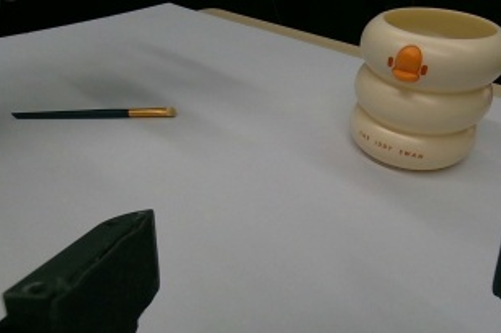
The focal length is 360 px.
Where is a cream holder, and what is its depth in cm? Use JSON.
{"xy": [416, 111], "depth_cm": 24.2}
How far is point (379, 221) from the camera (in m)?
0.236
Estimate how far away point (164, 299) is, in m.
0.191
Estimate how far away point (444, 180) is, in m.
0.270
